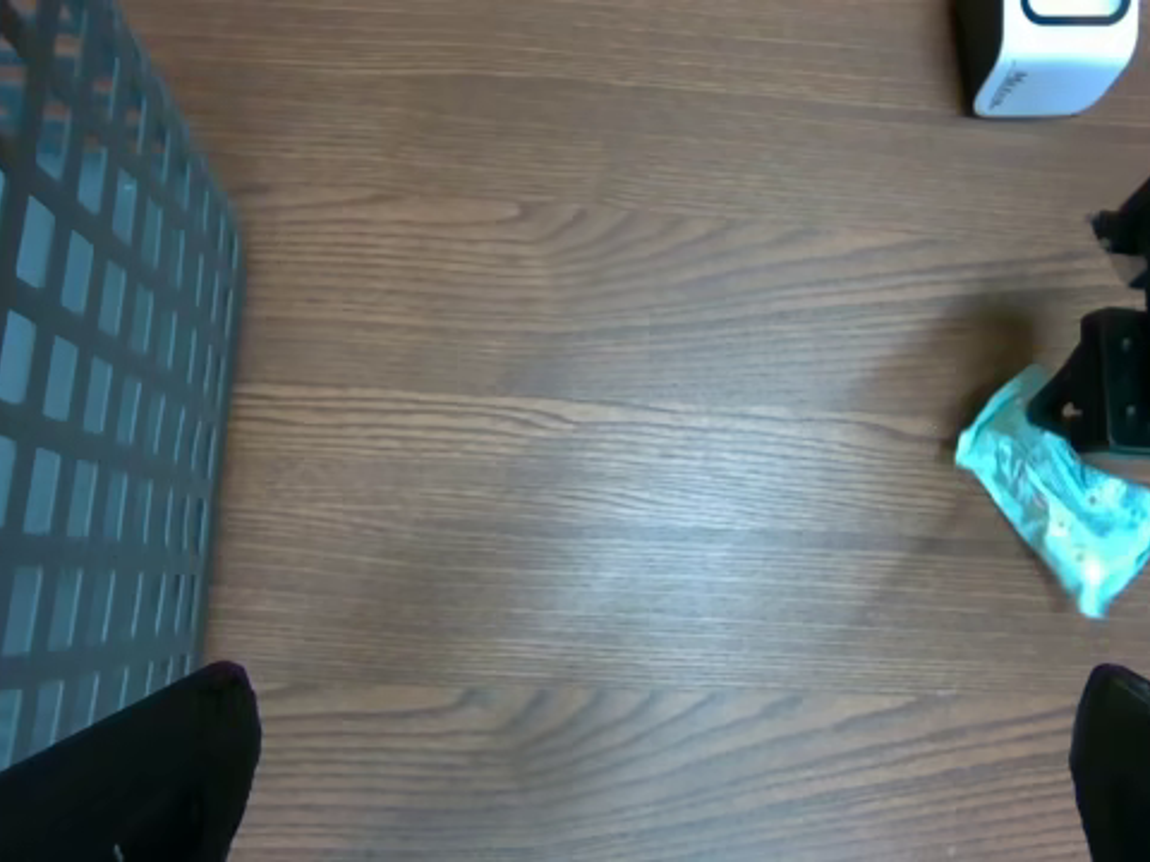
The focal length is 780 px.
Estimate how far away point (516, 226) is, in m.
0.471
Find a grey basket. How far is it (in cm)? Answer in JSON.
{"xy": [61, 240], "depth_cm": 24.5}
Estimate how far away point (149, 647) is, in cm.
32.7
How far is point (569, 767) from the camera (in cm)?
41.3
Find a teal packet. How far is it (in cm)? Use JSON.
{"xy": [1093, 523], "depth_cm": 43.5}
